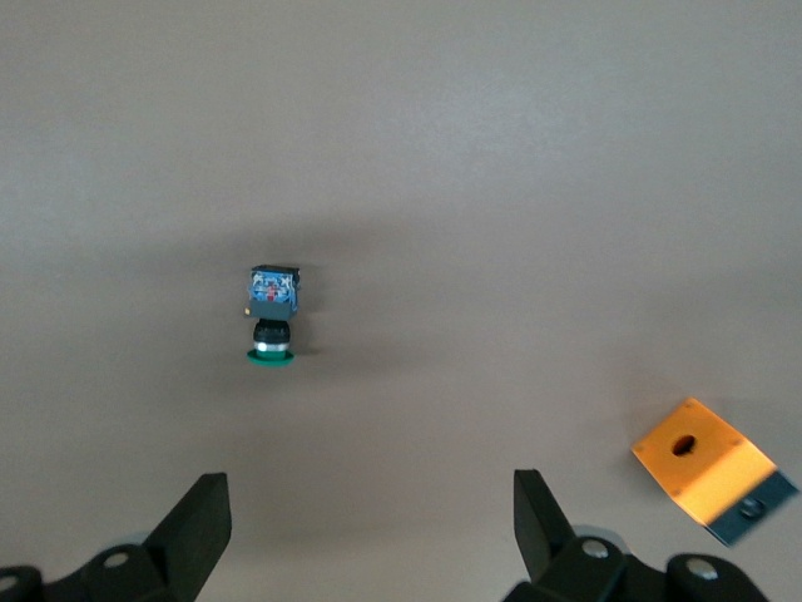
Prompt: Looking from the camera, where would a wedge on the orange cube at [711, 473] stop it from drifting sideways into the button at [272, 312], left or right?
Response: left

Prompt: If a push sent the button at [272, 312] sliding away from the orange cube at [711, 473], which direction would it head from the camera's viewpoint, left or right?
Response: left

